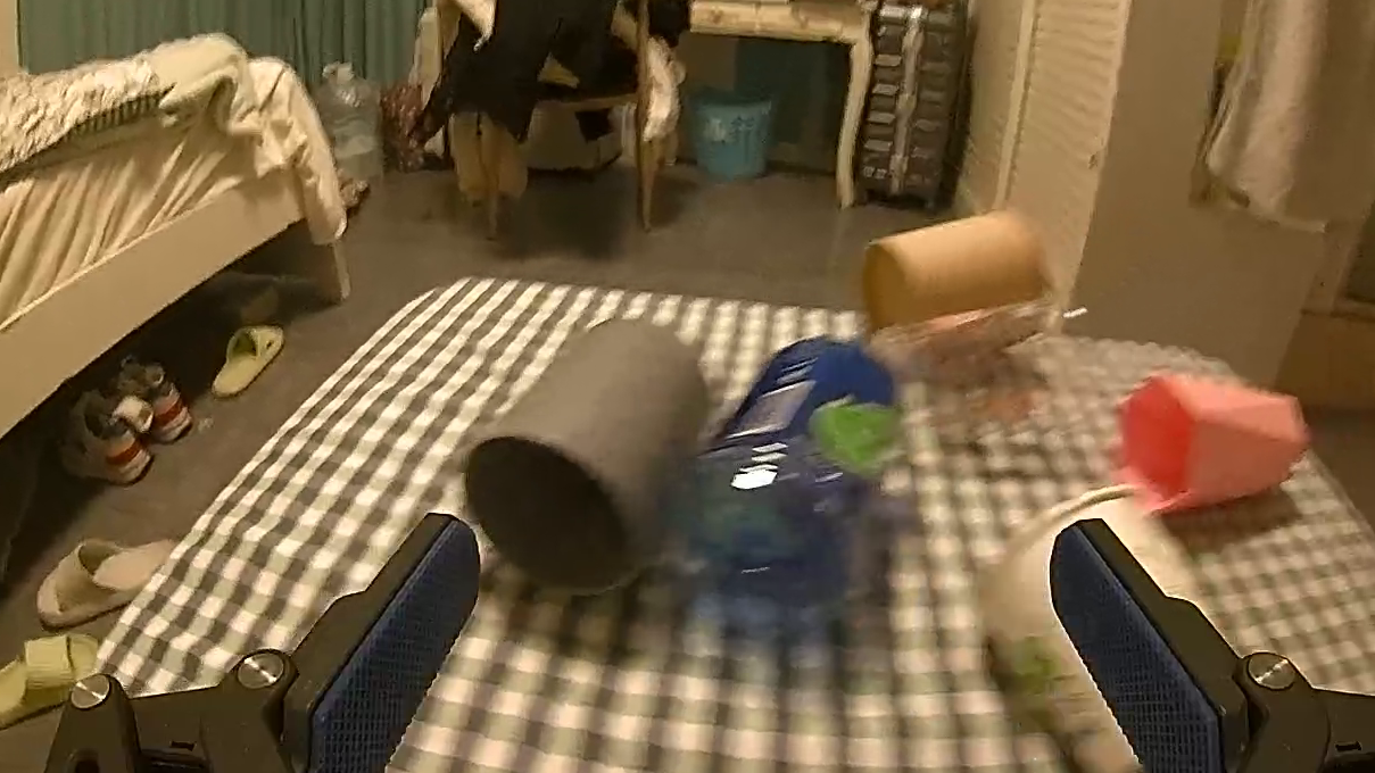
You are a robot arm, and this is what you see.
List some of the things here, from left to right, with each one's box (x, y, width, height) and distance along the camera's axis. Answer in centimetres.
slipper: [212, 325, 72, 73]; 122.1 cm
gray cylinder: [465, 321, 245, 272]; 26.6 cm
blue plastic bottle: [687, 338, 207, 301]; 20.3 cm
blue trash can: [690, 92, 83, 89]; 247.5 cm
black suitcase: [858, 1, 109, 206]; 225.6 cm
brown cardboard roll: [862, 211, 188, 120]; 38.3 cm
clear plastic bag: [869, 300, 192, 140]; 31.5 cm
pink plastic cup: [1119, 374, 190, 139]; 27.3 cm

